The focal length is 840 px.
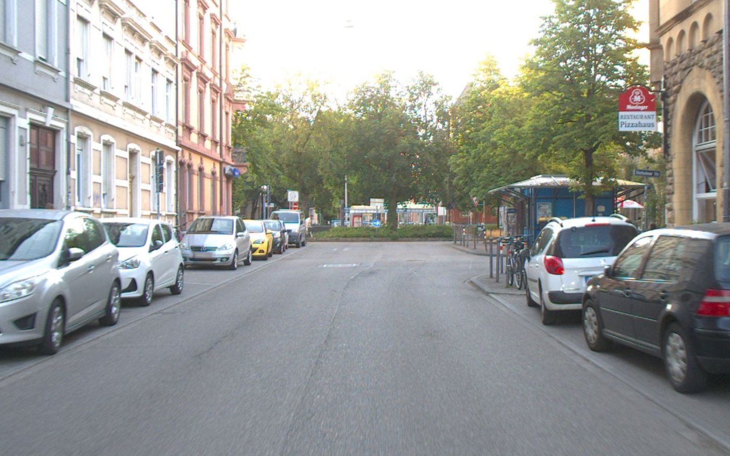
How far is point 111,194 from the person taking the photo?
28.2 meters

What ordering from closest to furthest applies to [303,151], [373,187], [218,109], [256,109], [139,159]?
[139,159], [218,109], [256,109], [303,151], [373,187]

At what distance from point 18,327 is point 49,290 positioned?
533 millimetres

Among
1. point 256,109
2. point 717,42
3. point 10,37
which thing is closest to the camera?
point 717,42

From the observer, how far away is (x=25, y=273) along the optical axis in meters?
9.48

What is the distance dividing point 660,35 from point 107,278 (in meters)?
12.7

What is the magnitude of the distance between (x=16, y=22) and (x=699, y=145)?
16.0 meters

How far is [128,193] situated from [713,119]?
20.3 meters

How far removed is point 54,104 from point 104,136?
15.5 ft

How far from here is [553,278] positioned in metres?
11.9

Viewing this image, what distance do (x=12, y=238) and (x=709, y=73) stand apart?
12.5 metres

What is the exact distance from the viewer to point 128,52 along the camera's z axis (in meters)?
30.0

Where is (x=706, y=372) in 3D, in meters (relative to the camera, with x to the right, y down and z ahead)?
(2.94, 1.19, 7.10)

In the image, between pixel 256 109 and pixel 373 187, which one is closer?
pixel 256 109

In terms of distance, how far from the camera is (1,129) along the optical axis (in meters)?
20.0

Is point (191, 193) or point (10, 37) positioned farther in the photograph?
point (191, 193)

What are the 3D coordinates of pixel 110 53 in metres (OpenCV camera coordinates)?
(-8.45, -5.54, 28.13)

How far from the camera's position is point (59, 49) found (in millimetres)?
23274

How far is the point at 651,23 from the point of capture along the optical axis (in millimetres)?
19543

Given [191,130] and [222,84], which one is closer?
[191,130]

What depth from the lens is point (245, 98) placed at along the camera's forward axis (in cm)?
5521

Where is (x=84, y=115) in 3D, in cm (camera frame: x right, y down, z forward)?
(-819, -315, 2478)

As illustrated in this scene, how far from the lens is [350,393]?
742cm
